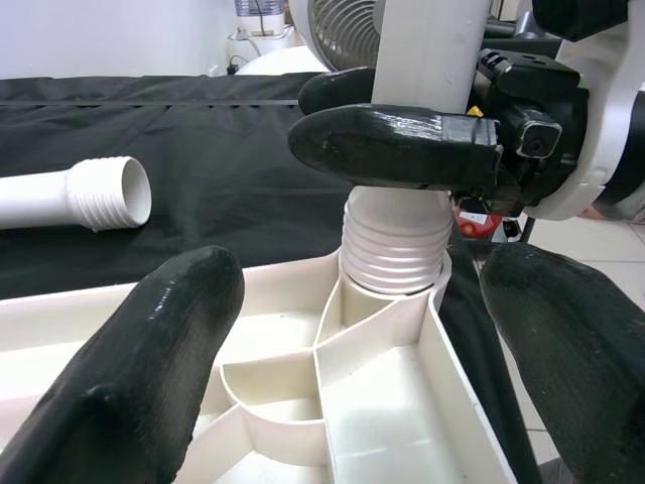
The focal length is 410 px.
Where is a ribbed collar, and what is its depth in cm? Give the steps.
Position in the image: (394, 248)
Edge pixels: (342, 237), (447, 245)
Apparent size = sqrt((447 - 342)**2 + (245 - 237)**2) = 105 px
Physical size ~ 4.9 cm
Distance from the camera = focal length * physical size / apparent size = 410 * 4.9 / 105 = 19.1 cm
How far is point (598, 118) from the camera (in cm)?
12.8
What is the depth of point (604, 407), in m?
0.06
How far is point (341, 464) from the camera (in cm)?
15.8
